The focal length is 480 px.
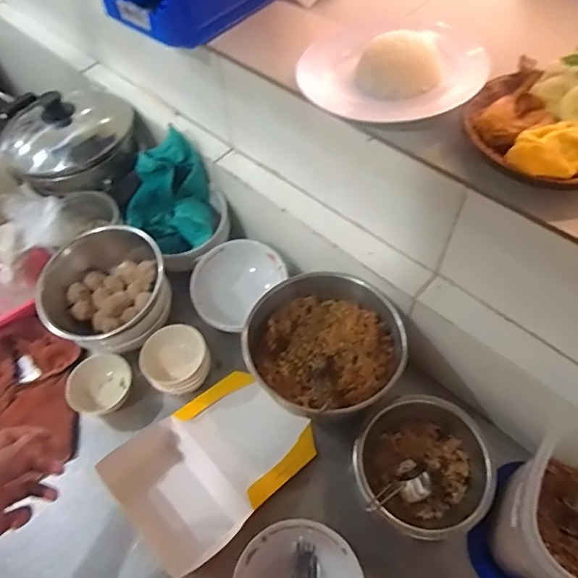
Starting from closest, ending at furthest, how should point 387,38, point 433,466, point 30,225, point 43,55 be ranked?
point 387,38
point 433,466
point 30,225
point 43,55

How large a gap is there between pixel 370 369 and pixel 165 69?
2.725 feet

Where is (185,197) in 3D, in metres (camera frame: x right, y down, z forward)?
(-0.188, -0.166, 0.867)

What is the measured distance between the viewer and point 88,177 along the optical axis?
0.876 meters

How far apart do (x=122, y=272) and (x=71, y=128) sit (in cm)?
29.9

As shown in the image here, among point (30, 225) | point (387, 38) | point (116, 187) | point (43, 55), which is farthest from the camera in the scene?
point (43, 55)

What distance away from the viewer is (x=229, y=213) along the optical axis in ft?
2.730

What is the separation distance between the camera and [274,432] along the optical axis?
2.405 feet

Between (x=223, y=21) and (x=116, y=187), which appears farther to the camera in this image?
(x=116, y=187)

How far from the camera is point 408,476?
0.632m

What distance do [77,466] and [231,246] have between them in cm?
40.8

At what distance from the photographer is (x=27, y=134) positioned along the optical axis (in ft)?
2.916

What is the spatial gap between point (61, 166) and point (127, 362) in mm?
360

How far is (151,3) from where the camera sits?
2.032 ft

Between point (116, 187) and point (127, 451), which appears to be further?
point (116, 187)

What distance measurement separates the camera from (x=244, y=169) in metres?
0.798

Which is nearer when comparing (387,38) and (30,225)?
(387,38)

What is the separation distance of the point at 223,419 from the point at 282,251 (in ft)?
0.896

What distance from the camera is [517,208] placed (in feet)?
1.613

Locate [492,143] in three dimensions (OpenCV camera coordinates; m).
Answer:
(0.209, -0.150, 0.492)

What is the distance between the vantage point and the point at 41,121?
0.878m

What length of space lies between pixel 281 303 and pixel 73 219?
1.491 feet

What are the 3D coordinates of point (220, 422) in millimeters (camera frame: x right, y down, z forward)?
(-103, 201, 718)
